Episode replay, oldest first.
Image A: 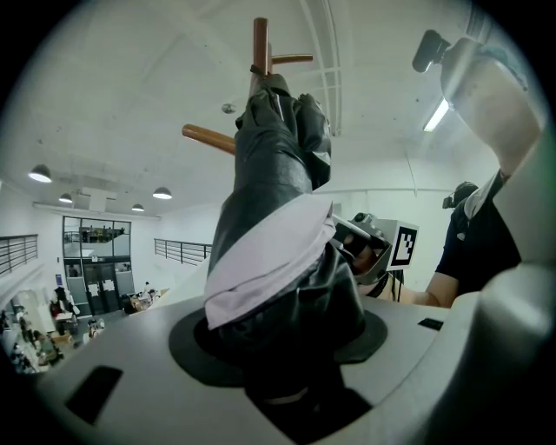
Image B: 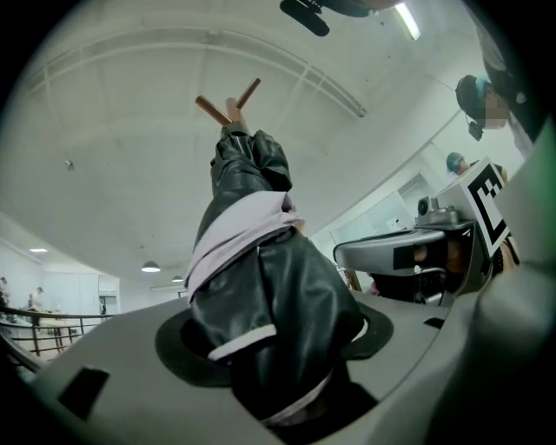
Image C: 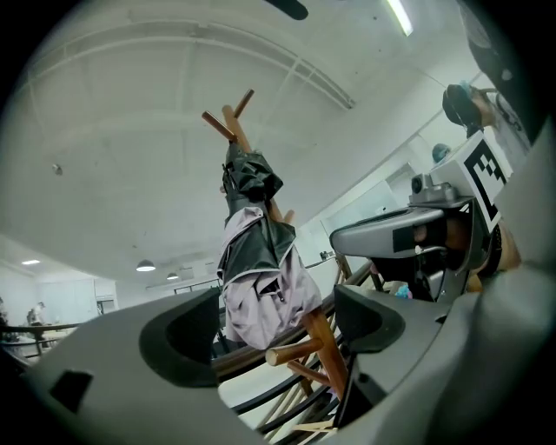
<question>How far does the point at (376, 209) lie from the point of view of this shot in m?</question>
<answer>3.75 metres</answer>
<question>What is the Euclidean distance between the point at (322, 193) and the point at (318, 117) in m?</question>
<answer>1.75 metres</answer>
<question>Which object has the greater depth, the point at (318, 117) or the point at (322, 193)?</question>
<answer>The point at (322, 193)</answer>
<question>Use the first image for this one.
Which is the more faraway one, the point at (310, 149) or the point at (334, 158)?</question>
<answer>The point at (334, 158)</answer>
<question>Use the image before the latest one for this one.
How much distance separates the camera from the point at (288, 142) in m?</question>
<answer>2.48 metres</answer>
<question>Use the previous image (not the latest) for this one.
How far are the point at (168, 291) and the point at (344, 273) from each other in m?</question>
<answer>7.47 metres</answer>
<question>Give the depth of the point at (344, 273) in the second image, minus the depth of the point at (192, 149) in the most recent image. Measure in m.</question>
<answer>0.70 metres</answer>
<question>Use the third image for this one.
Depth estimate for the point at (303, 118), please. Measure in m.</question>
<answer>2.25 metres</answer>
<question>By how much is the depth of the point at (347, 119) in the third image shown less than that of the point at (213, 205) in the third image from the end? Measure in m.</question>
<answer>1.91 metres</answer>
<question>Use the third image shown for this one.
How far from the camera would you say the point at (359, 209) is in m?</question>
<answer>4.23 metres</answer>
